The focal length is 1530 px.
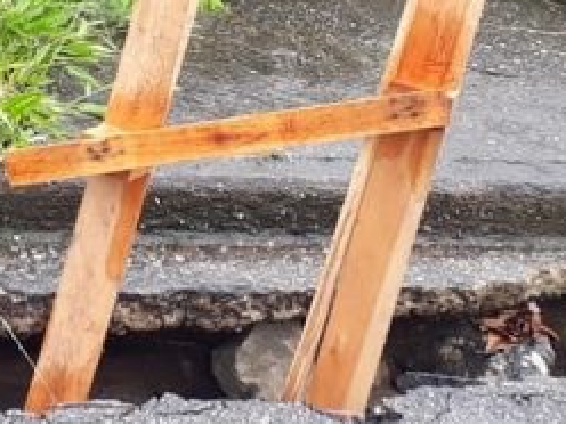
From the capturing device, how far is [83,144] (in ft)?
8.44

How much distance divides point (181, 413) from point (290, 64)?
4.81ft

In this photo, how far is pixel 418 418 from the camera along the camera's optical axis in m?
3.02

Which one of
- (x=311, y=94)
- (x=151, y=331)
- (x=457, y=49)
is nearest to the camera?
(x=457, y=49)

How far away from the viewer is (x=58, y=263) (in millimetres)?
3218

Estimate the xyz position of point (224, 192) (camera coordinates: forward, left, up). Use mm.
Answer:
(3457, 132, 44)

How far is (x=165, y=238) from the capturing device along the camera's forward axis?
3432mm

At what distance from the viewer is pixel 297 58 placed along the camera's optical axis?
4.15 meters

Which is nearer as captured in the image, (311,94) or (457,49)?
(457,49)

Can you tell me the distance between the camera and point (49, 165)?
8.50ft

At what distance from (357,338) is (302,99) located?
3.64ft

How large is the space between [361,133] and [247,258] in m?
0.78

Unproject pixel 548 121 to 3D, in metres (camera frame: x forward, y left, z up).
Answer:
(4.16, -0.71, 0.24)

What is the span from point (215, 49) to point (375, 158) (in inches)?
52.5

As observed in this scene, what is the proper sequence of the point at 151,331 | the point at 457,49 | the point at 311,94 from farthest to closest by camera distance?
the point at 311,94, the point at 151,331, the point at 457,49

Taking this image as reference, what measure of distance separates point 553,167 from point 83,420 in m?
1.58

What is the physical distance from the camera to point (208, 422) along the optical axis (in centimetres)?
286

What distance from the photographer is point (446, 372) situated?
143 inches

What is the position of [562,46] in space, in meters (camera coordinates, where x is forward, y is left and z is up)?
(4.65, -0.84, 0.50)

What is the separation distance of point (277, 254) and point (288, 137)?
81 cm

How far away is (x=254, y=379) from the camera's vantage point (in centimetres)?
338
